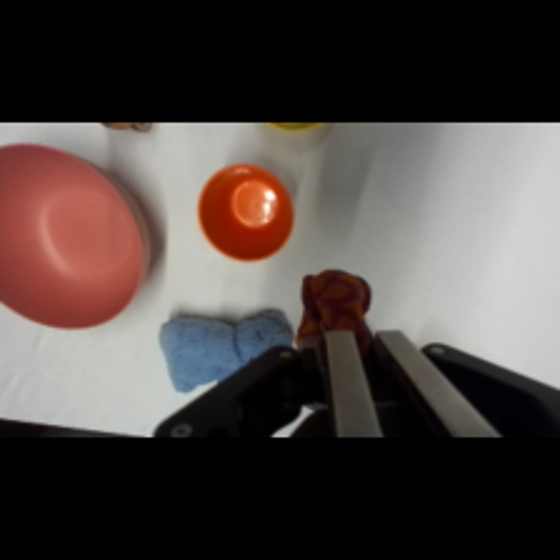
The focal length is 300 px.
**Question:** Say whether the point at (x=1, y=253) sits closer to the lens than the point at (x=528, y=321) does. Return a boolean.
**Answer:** true

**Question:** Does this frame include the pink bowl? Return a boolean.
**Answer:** true

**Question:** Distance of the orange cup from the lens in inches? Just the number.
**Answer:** 12.4

